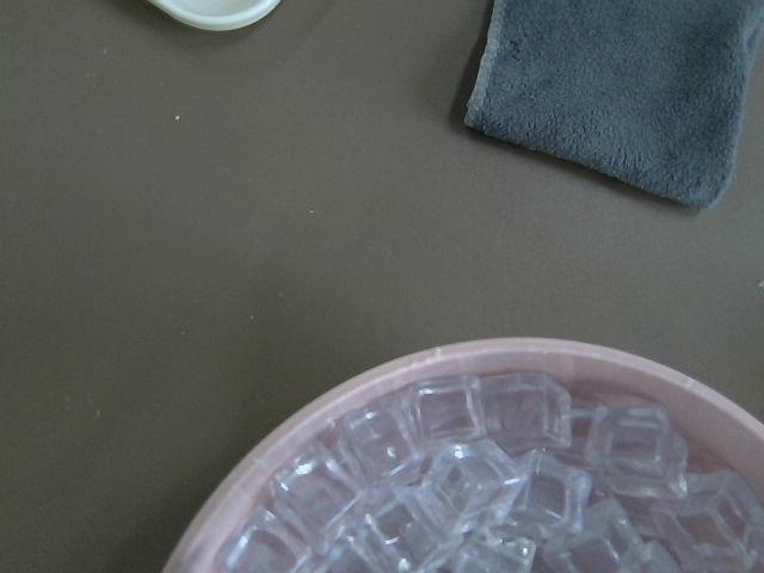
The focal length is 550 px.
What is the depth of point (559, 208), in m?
0.256
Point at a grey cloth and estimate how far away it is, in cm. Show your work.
Position in the image: (624, 88)
Edges: (485, 52), (741, 106)
Apparent size = sqrt((741 - 485)**2 + (106 - 52)**2) = 262 px
Physical size ~ 11.9 cm
Distance from the camera = focal length * physical size / apparent size = 550 * 11.9 / 262 = 25.0 cm
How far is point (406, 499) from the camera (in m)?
0.173
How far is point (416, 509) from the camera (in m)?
0.174
